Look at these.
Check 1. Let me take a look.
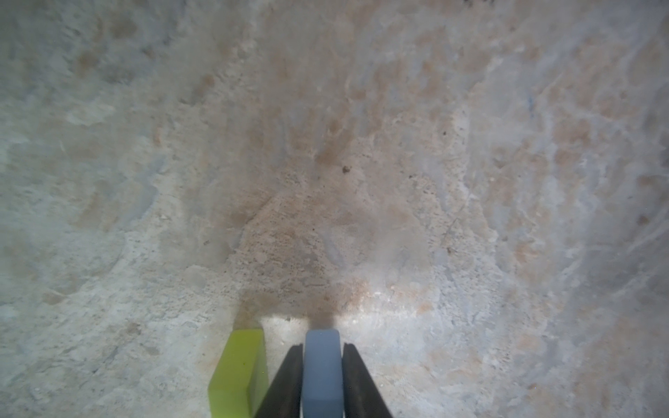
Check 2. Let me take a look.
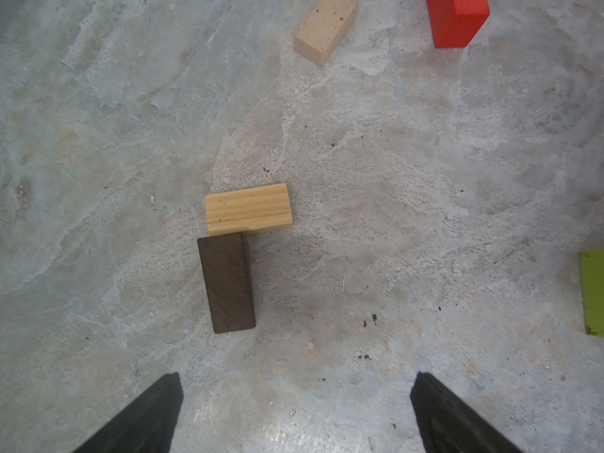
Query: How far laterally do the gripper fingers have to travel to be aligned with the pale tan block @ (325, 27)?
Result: right by 2.7 cm
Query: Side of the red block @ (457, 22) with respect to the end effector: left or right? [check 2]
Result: right
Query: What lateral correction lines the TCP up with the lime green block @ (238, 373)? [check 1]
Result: left by 3.1 cm
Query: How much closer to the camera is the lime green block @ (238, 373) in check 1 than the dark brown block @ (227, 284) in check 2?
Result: 8.3 cm
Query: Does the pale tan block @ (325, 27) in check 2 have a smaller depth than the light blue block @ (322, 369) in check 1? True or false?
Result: false
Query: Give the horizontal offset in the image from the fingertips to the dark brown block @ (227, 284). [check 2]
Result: left by 4.6 cm
